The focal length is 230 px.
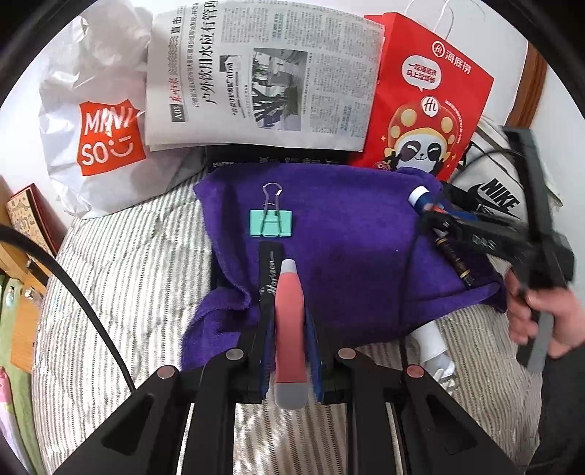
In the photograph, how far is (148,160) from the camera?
0.648 ft

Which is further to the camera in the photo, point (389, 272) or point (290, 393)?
point (389, 272)

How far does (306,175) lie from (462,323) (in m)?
0.265

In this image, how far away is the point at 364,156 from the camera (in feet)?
0.969

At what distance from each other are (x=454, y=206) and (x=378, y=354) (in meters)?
0.346

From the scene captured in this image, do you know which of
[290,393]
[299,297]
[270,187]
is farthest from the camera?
[270,187]

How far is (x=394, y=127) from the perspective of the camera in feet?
0.848

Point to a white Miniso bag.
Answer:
[99,135]

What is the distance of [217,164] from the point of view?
0.933 feet

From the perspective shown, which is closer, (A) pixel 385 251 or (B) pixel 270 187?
(A) pixel 385 251

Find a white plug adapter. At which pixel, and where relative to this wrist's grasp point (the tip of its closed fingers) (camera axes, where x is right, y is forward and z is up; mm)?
(433,344), offset (126, 22, -44)

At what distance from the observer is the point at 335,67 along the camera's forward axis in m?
0.190

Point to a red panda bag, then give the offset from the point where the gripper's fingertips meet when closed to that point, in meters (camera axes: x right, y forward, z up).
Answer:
(424, 110), offset (0.200, 0.103, 0.244)

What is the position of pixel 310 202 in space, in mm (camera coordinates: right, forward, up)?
(28, 272, 62)

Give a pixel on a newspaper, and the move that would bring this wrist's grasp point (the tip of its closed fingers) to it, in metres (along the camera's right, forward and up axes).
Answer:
(263, 77), offset (-0.026, 0.058, 0.227)

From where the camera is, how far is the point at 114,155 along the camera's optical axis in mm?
161

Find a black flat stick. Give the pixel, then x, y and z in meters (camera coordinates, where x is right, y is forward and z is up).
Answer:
(269, 278), at (-0.016, 0.190, -0.021)

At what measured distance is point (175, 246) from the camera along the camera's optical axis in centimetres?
22.0

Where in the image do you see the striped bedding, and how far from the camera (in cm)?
[121,278], 18.7 cm

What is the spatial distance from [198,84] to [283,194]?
16.4 cm

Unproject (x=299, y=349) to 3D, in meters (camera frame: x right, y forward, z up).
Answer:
(0.006, 0.106, -0.049)

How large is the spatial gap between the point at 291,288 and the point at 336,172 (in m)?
0.206

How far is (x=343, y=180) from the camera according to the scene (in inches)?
11.14
